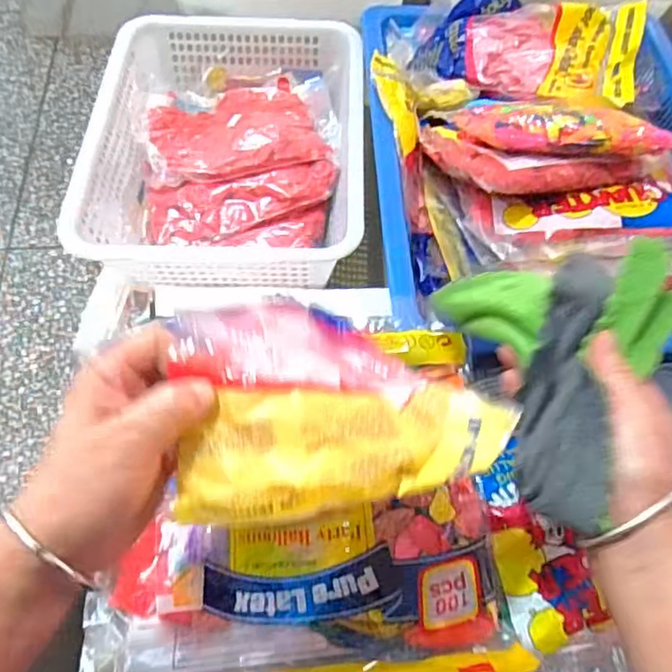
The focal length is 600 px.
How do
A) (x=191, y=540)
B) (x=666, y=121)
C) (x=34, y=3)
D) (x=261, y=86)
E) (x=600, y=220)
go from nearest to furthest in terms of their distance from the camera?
(x=191, y=540) < (x=600, y=220) < (x=666, y=121) < (x=261, y=86) < (x=34, y=3)

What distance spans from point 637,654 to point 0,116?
6.029 feet

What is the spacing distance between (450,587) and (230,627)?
145mm

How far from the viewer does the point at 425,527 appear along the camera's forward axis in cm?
41.6

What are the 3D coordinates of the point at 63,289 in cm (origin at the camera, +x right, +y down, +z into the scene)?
(-59.7, -10.0, 132.1)

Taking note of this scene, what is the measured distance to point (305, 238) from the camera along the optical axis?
2.218 feet

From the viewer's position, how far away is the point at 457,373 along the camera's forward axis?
0.48 m

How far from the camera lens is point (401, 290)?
52.1cm

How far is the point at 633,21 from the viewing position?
2.370 ft

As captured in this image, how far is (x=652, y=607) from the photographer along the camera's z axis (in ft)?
1.02

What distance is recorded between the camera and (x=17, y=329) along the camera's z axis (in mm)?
1265

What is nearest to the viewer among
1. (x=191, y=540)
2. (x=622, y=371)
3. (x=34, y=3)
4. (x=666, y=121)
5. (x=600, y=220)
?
(x=622, y=371)

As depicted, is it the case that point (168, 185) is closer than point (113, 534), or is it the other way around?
point (113, 534)

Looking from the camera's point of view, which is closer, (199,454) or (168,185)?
(199,454)

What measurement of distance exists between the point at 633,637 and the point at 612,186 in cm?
39.7

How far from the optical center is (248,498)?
27.9 cm

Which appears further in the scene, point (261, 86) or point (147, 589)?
point (261, 86)

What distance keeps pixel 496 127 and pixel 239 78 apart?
416 millimetres

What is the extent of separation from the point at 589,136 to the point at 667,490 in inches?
13.02

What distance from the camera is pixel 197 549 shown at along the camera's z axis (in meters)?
0.40

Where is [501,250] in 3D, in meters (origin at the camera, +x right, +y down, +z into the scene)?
(0.144, -0.074, 0.533)

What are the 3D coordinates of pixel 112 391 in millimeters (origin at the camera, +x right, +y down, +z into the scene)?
(-105, 26, 281)
